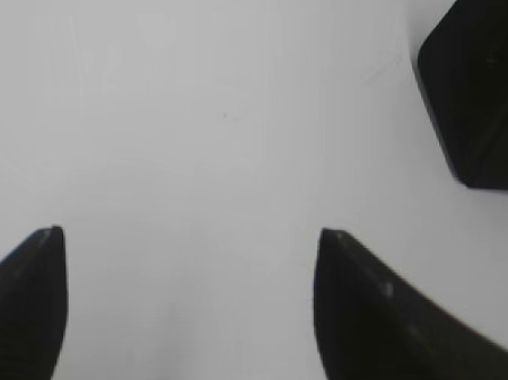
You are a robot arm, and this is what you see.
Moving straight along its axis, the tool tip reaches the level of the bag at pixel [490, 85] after 11.8 in.
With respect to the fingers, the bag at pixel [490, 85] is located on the right.
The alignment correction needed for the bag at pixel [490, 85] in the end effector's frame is 9.0 in right and 2.1 in down.
